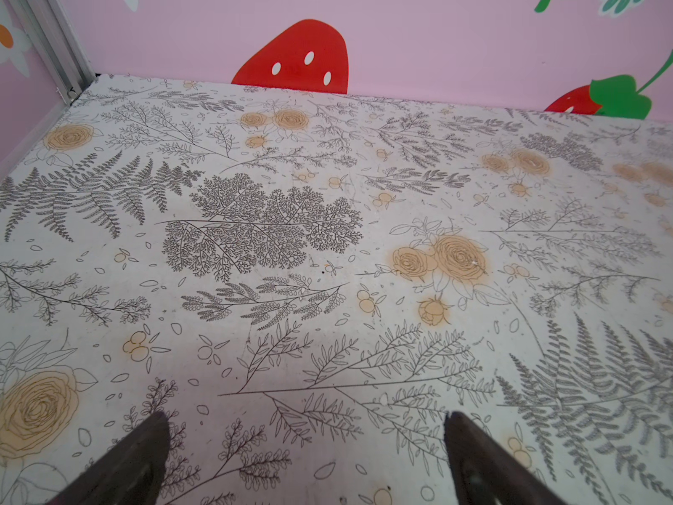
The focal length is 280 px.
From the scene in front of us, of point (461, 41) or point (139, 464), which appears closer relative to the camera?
point (139, 464)

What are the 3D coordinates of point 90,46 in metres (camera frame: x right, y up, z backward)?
(-0.308, 0.240, -0.334)

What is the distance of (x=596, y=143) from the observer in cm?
36.9

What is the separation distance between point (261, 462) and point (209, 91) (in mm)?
360

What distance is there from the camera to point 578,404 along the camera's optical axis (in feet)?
0.581

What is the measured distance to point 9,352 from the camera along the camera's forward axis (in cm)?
14.1

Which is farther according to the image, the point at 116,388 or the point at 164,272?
the point at 164,272

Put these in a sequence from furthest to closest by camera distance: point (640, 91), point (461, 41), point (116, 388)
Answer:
point (640, 91) → point (461, 41) → point (116, 388)

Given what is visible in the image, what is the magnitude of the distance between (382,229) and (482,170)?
5.64 inches

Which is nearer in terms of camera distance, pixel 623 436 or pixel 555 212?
pixel 623 436

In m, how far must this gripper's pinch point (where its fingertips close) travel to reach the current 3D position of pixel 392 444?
0.079

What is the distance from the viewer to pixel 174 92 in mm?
322

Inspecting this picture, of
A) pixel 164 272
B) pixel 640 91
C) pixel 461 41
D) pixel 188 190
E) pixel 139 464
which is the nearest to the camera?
pixel 139 464

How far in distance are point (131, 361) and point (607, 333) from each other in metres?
0.308

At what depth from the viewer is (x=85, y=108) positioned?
0.282 metres

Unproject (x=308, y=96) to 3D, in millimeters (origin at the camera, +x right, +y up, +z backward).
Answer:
(-37, 179, -354)

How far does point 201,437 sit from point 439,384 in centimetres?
13.5

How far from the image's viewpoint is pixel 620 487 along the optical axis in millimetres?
154

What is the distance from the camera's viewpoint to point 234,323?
172 mm

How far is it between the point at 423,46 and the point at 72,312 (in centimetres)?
44.1

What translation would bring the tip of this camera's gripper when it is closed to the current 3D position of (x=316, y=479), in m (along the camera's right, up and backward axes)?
(0.000, -0.049, -0.042)

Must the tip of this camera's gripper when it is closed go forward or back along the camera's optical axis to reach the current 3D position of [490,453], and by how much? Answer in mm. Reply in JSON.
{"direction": "back", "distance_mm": 17}

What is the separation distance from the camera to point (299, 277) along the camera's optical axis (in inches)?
7.85

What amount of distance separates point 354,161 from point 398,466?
23.7 centimetres

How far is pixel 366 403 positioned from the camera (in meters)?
0.157

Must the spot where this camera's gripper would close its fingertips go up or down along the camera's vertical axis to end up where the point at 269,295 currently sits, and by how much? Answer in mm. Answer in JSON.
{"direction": "up", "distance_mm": 27}

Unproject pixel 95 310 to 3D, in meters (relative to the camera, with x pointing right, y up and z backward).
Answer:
(-0.152, -0.034, -0.162)
